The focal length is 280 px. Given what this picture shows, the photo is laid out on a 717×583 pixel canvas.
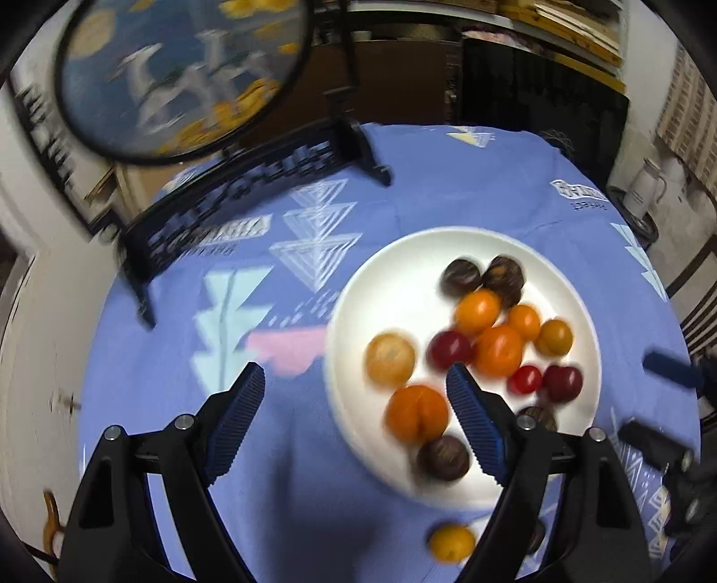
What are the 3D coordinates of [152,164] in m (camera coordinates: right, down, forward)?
(-0.225, -0.145, 0.220)

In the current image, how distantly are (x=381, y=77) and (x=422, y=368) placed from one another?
39.74 inches

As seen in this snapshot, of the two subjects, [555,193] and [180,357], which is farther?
[555,193]

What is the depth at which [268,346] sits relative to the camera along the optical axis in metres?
0.248

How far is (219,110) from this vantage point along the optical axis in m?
0.228

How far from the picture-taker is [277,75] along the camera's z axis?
23.3 cm

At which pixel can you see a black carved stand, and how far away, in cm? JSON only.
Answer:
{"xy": [345, 140], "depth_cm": 35.9}

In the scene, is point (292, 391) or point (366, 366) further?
point (292, 391)

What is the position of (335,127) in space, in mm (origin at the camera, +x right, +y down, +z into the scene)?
(-26, -234, 335)

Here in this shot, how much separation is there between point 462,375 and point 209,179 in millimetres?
331

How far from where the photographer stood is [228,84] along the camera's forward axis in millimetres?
211

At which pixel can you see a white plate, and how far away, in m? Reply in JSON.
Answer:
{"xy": [381, 278], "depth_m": 0.252}

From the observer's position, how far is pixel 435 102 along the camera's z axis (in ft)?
2.776

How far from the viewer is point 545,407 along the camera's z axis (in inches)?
6.60

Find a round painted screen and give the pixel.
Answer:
(179, 72)

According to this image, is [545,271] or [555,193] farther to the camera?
[555,193]

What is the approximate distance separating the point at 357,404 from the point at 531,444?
0.152m

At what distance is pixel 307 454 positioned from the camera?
0.195 meters

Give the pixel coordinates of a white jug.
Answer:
[645,186]

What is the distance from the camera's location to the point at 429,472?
0.512 feet

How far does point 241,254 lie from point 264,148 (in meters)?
0.138

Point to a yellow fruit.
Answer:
(451, 544)
